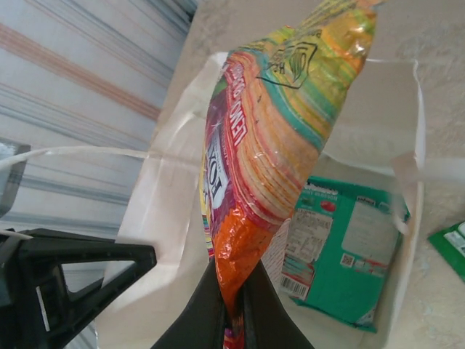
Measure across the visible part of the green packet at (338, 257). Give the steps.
True span ≈ 14.9 cm
Edge pixels: (323, 312), (358, 185)
Apparent span = √((358 - 323)² + (312 - 185)²) = 132 px
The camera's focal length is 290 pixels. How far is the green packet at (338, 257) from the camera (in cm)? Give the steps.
Depth = focal length · true span / apparent span = 290 · 14.9 / 132 = 32.7 cm
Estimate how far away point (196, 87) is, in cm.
20.4
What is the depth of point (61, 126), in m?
0.558
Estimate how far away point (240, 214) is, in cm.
7.6
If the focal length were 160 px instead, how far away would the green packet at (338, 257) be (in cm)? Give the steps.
Depth = focal length · true span / apparent span = 160 · 14.9 / 132 = 18.1 cm
